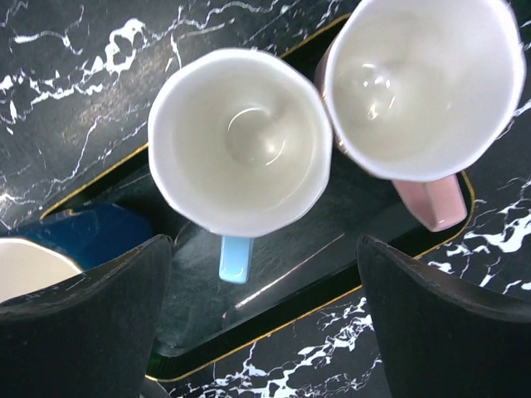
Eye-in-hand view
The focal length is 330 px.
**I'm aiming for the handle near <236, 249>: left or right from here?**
Left.

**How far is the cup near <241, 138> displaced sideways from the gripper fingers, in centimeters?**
1.7 cm left.

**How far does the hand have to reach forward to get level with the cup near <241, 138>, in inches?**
3.9 in.

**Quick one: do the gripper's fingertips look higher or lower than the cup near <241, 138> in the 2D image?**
Lower.

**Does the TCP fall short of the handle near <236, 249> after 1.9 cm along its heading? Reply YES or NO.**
NO.

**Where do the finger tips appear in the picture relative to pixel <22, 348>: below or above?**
Above.

